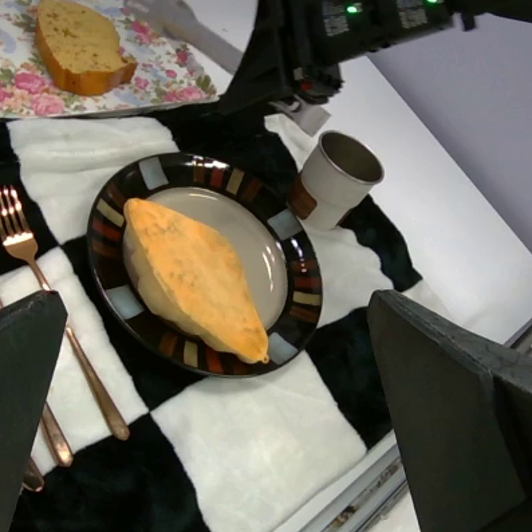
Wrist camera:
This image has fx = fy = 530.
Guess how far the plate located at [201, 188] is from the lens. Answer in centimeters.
Estimated at 50.6 centimeters.
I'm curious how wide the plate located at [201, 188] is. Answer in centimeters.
It measures about 21.8 centimeters.
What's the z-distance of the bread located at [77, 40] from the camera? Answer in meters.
Roughly 0.539 meters.
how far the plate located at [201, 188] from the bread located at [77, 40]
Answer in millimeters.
roughly 207 millimeters
